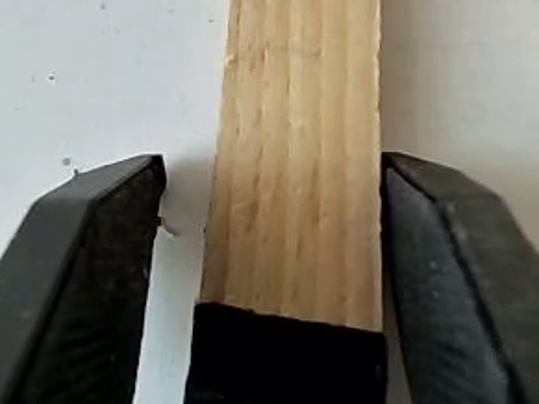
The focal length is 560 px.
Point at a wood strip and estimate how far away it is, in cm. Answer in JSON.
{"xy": [295, 201], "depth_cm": 9.1}
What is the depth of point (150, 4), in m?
0.12
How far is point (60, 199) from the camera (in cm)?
7.4
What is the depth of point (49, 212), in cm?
7.2
